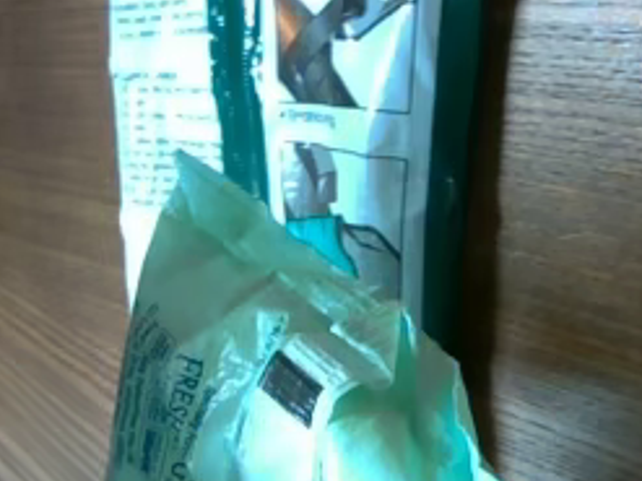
Q: distance between point <575, 310> and point <398, 248> in cm?
A: 3.8 centimetres
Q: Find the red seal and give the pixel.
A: no red seal visible
Q: What's the 3D distance the small dark label at pixel <292, 386> to point <66, 292> in cm?
A: 24.4 centimetres
Q: Camera distance of point <380, 341> in cm?
A: 10.6 centimetres
